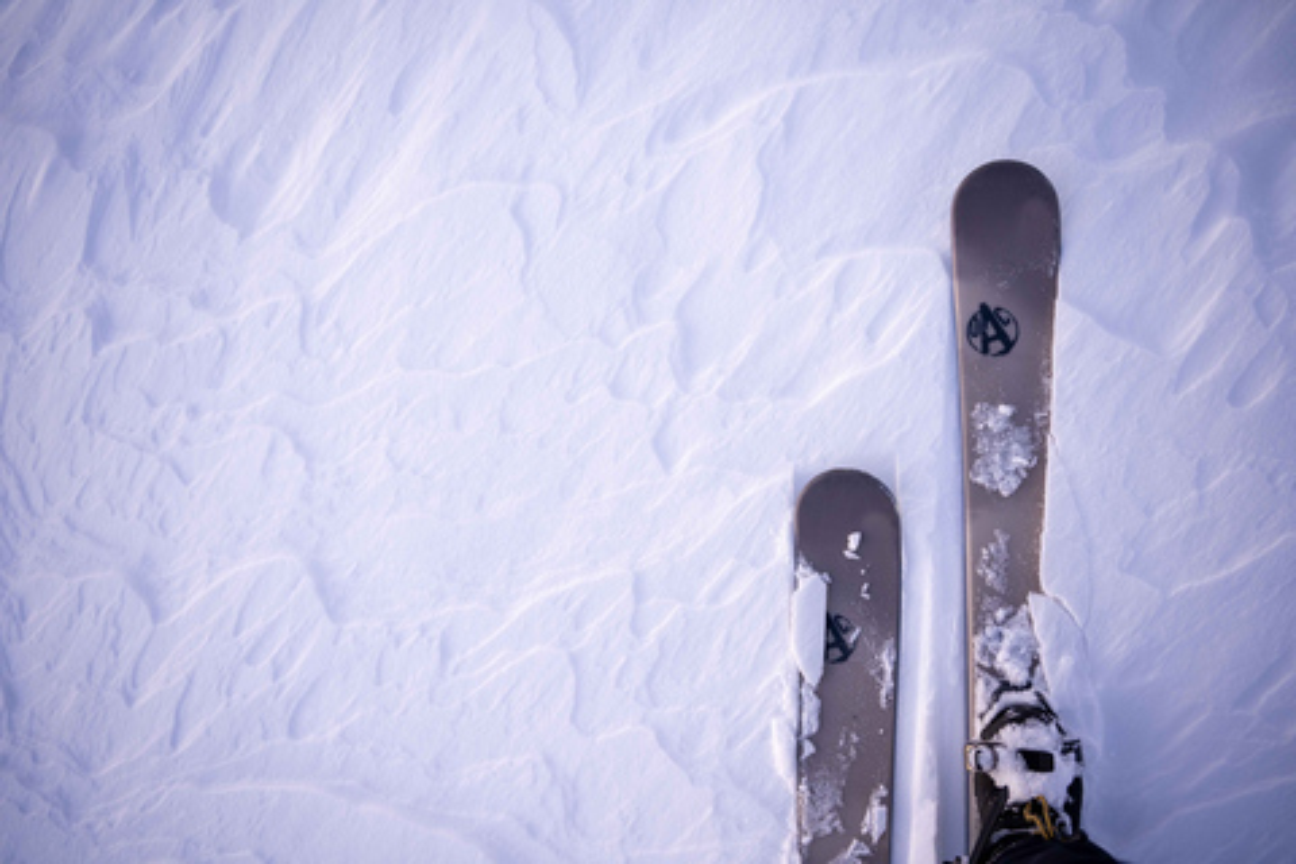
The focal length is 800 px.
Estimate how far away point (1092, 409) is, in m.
0.933
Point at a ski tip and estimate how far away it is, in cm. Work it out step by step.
Location: (1005, 179)
Opposite edges: (959, 184), (1046, 179)
Apparent span = sqrt((1046 - 959)**2 + (184 - 179)**2) = 87 px
Physical span ~ 10.0 cm
Depth = focal length * physical span / apparent span = 800 * 10.0 / 87 = 92.0 cm
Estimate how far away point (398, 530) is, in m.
1.002
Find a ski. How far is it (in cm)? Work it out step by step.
Location: (1003, 444)
Opposite edges: (976, 838), (1008, 163)
Apparent span = sqrt((1008 - 976)**2 + (838 - 163)**2) = 676 px
Physical span ~ 78.1 cm
Depth = focal length * physical span / apparent span = 800 * 78.1 / 676 = 92.4 cm
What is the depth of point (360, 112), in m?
1.000
